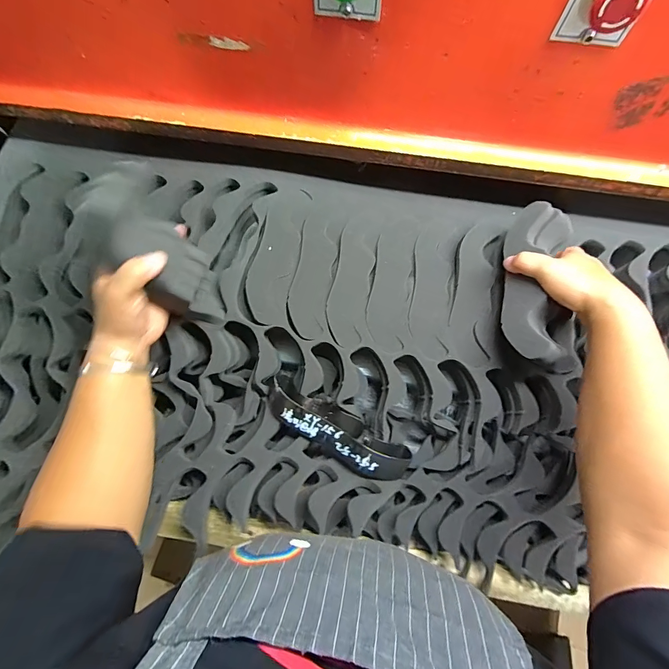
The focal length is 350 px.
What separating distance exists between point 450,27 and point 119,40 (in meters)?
0.347

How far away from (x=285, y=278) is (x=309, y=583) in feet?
1.063

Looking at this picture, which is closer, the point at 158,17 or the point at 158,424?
the point at 158,17

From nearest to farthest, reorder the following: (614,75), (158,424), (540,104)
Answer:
1. (614,75)
2. (540,104)
3. (158,424)

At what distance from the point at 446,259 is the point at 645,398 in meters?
0.263

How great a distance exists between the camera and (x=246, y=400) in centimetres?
45.9

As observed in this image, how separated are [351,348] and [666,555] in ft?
1.051

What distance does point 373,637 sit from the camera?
0.206 meters

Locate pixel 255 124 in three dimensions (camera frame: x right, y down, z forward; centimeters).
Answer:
(-10.0, -26.3, 44.5)

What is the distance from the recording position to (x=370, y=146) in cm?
44.5

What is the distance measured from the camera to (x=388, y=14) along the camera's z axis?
0.321m

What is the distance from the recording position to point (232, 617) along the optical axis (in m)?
0.220

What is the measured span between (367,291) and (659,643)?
1.245 ft

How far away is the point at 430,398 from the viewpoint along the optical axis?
0.438m

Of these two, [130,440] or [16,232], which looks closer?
[130,440]

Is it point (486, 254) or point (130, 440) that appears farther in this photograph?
point (486, 254)

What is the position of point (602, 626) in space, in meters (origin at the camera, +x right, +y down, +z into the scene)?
(0.180, 0.196, 0.237)

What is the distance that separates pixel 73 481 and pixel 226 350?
0.659 ft

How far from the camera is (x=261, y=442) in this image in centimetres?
43.7

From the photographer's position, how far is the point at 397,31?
0.334m

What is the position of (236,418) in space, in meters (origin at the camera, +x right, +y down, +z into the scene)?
(-0.126, 0.108, 0.456)

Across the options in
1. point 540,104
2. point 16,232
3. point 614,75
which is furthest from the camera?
point 16,232

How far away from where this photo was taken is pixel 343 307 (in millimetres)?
457
